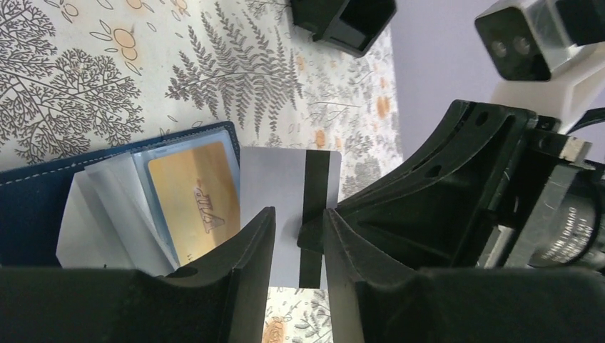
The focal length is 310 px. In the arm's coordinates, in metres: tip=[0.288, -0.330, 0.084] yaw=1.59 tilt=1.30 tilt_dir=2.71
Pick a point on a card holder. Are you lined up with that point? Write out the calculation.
Card holder: at (34, 186)
Where the gripper would land if lowered straight down: (207, 215)
Error right in the picture ≈ -0.083 m
Error up in the picture ≈ 0.009 m
Picture right, in the arm's axes = (cos(yaw), sin(yaw)) = (cos(1.59), sin(1.59)) = (-0.019, 1.000)
Picture up, in the arm's axes = (-sin(yaw), cos(yaw)) = (-1.000, -0.019)
Move = error right * picture right + error up * picture up = -0.083 * (-0.019, 1.000) + 0.009 * (-1.000, -0.019) = (-0.007, -0.083) m
Goal = tip + move = (0.288, -0.330) + (-0.007, -0.083) = (0.281, -0.413) m
Length of the move = sqrt((-0.007)^2 + (-0.083)^2) = 0.083 m
Lined up (within 0.02 m)? 0.083 >= 0.02, so no
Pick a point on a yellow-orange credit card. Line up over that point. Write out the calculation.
Yellow-orange credit card: at (192, 178)
Where the gripper would land if lowered straight down: (207, 215)
Error right in the picture ≈ -0.014 m
Error up in the picture ≈ 0.021 m
Picture right, in the arm's axes = (cos(yaw), sin(yaw)) = (cos(1.59), sin(1.59)) = (-0.019, 1.000)
Picture up, in the arm's axes = (-sin(yaw), cos(yaw)) = (-1.000, -0.019)
Move = error right * picture right + error up * picture up = -0.014 * (-0.019, 1.000) + 0.021 * (-1.000, -0.019) = (-0.021, -0.014) m
Goal = tip + move = (0.288, -0.330) + (-0.021, -0.014) = (0.267, -0.344) m
Length of the move = sqrt((-0.021)^2 + (-0.014)^2) = 0.025 m
Lined up already (within 0.02 m)? 0.025 >= 0.02, so no
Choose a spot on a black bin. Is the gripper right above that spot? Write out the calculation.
Black bin: at (345, 23)
Where the gripper would land if lowered straight down: (207, 215)
Error right in the picture ≈ 0.138 m
Error up in the picture ≈ 0.202 m
Picture right, in the arm's axes = (cos(yaw), sin(yaw)) = (cos(1.59), sin(1.59)) = (-0.019, 1.000)
Picture up, in the arm's axes = (-sin(yaw), cos(yaw)) = (-1.000, -0.019)
Move = error right * picture right + error up * picture up = 0.138 * (-0.019, 1.000) + 0.202 * (-1.000, -0.019) = (-0.205, 0.134) m
Goal = tip + move = (0.288, -0.330) + (-0.205, 0.134) = (0.083, -0.196) m
Length of the move = sqrt((-0.205)^2 + 0.134^2) = 0.245 m
Lined up (within 0.02 m)? 0.245 >= 0.02, so no
